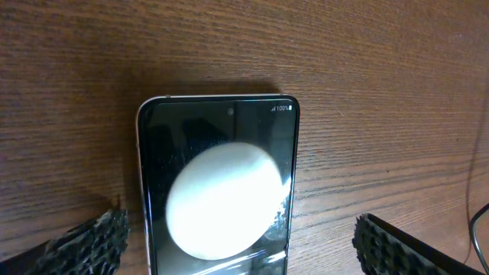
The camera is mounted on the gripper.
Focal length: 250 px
- In image terms, is the phone @ x=187, y=124 left of the end effector? Answer yes or no.
- yes
